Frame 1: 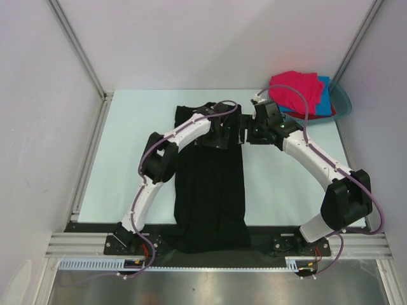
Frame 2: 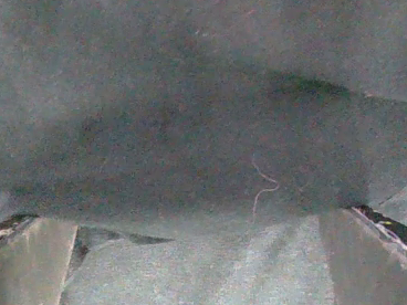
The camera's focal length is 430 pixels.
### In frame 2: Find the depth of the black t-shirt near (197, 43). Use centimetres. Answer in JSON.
{"value_cm": 12.1}

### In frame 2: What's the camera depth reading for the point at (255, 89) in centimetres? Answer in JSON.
{"value_cm": 12.7}

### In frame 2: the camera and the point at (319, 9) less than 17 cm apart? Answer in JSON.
{"value": true}

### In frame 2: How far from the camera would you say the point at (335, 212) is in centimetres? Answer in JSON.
{"value_cm": 13.0}

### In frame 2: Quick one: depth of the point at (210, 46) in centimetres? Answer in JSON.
{"value_cm": 12.1}

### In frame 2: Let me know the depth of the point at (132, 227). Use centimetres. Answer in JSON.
{"value_cm": 14.3}

